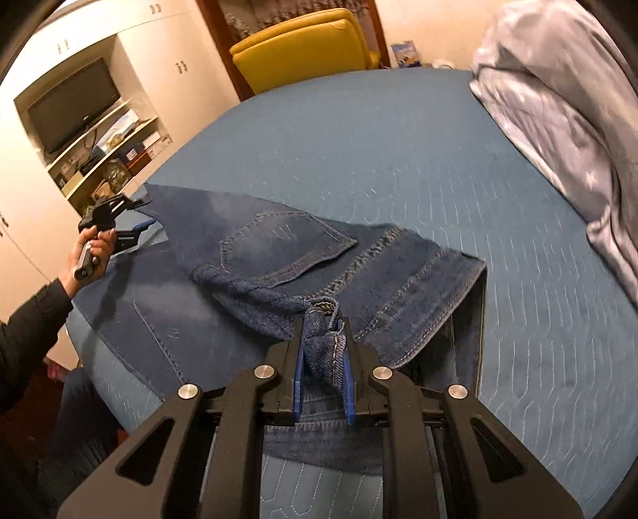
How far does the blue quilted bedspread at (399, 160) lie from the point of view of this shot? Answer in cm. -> 40.0 cm
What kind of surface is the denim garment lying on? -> It is lying on a bed with a blue quilted cover.
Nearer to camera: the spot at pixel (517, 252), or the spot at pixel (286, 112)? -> the spot at pixel (517, 252)
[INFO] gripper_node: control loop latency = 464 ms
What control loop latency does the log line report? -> The log line reports a control loop latency of 464 ms.
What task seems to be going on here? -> Folding or handling a denim garment
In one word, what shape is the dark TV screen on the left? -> Rectangular
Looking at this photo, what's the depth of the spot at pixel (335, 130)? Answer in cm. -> 55.4 cm
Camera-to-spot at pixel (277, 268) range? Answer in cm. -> 26.2 cm
